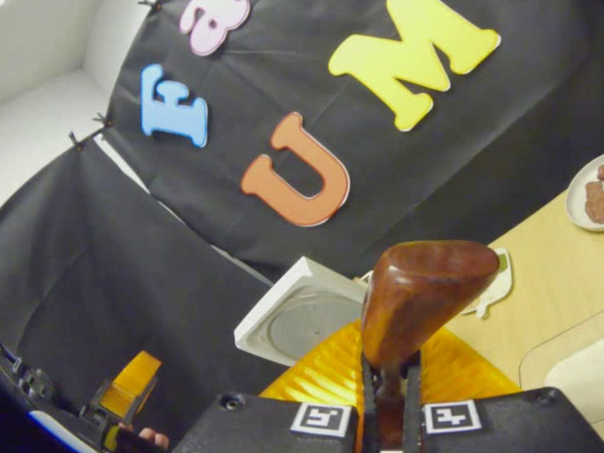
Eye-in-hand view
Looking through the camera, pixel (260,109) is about 0.865 metres away.
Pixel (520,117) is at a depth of 0.565 metres.
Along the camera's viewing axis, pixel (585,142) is 0.504 metres out.
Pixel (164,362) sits 1.070 metres from the camera.
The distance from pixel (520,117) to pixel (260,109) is 0.713 metres.
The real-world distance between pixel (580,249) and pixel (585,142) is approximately 0.346 metres.
